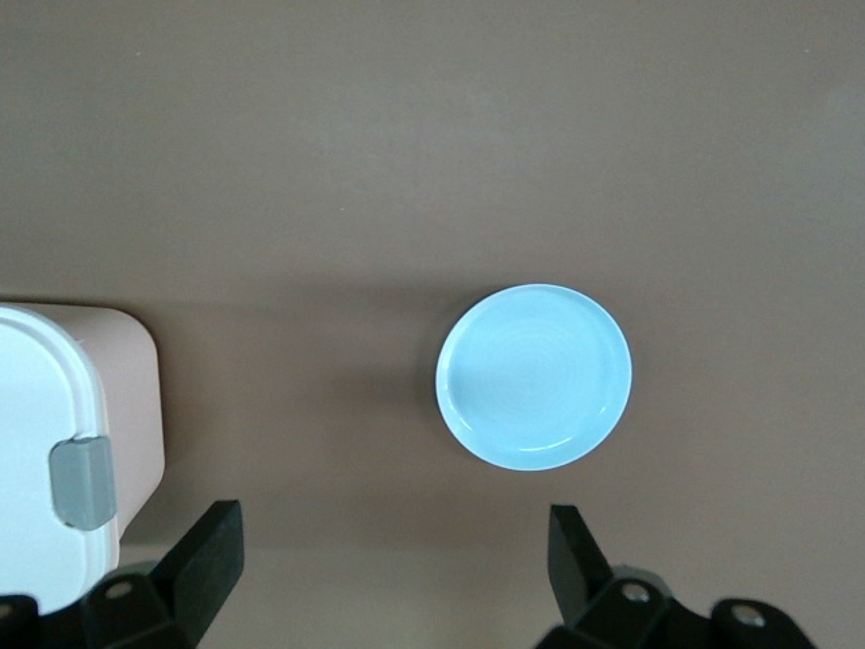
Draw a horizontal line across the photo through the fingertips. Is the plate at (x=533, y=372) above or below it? Above.
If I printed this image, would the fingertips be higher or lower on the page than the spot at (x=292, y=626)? Higher.
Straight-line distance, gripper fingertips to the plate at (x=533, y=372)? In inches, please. 14.0 inches.
